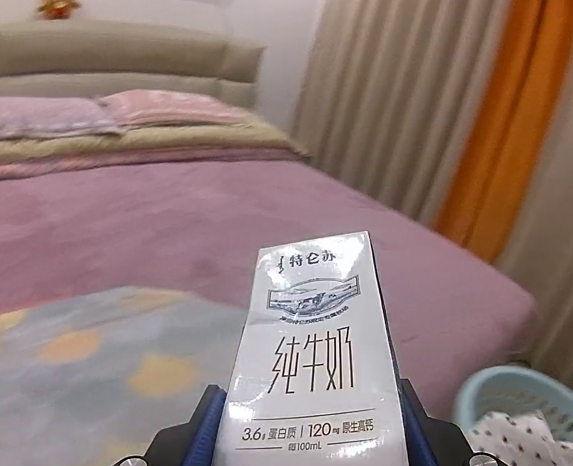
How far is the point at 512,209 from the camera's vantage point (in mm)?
1665

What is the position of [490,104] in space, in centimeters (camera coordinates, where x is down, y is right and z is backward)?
(-69.5, 101.4, -170.0)

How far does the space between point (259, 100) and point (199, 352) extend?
249.4cm

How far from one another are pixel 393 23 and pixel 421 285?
70.12 inches

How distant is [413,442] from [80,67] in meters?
2.102

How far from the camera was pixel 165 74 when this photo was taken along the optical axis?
1.968 meters

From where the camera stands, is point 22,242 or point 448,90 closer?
point 22,242

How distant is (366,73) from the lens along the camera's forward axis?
224.1cm

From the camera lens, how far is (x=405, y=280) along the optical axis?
100.8 cm

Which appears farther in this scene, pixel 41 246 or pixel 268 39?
pixel 268 39

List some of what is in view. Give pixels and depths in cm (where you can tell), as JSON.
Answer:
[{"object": "white milk carton", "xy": [311, 383], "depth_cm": 10.9}, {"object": "bed", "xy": [161, 232], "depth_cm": 96.0}, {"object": "wrapper", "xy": [523, 433]}]

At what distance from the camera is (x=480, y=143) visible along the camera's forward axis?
5.774 feet

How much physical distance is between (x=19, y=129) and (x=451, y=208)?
2044 mm

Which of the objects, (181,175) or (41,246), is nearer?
(41,246)

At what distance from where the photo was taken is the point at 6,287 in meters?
0.623

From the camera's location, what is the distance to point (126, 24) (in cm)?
174.8

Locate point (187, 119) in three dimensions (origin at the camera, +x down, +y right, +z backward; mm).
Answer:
(-518, -443, -1654)

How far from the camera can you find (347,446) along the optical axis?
8.6 cm
